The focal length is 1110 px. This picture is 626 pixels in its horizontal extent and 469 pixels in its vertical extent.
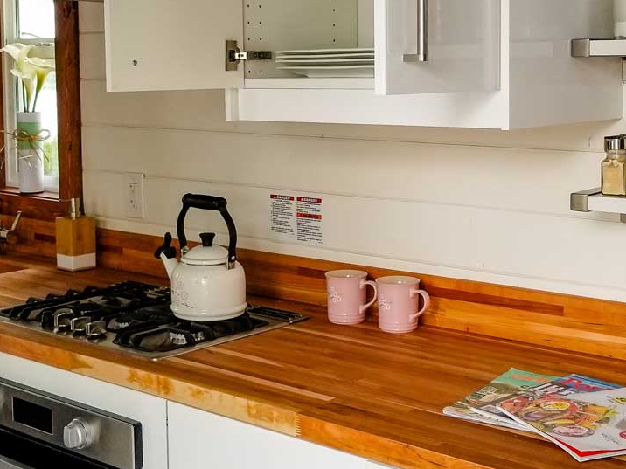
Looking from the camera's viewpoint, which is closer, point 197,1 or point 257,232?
point 197,1

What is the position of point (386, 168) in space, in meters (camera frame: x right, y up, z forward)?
(0.16, 0.15, 2.45)

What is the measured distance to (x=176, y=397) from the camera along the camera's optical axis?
207 cm

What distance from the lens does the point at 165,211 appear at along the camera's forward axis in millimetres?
2981

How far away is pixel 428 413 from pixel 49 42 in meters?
2.02

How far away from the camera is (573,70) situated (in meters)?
1.94

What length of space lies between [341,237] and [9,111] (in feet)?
4.82

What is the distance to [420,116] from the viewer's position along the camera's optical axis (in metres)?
1.97

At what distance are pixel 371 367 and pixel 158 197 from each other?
3.60 feet

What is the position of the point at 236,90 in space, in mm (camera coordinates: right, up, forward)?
(-161, 304, 2325)

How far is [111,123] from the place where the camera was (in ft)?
10.2

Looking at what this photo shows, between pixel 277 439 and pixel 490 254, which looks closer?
pixel 277 439

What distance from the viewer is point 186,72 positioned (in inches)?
87.5

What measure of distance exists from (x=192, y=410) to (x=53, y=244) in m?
1.36

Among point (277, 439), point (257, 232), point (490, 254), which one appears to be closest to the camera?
point (277, 439)

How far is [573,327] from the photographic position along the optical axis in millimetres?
2160

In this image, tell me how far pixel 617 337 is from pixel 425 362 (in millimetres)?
364

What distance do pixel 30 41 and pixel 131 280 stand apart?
94 cm

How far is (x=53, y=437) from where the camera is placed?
2.32 meters

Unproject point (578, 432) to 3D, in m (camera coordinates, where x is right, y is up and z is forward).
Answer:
(0.40, -0.30, 1.68)

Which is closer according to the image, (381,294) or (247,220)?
(381,294)

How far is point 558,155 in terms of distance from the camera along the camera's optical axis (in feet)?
7.06

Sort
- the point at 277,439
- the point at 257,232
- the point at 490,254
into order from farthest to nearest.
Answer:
the point at 257,232, the point at 490,254, the point at 277,439
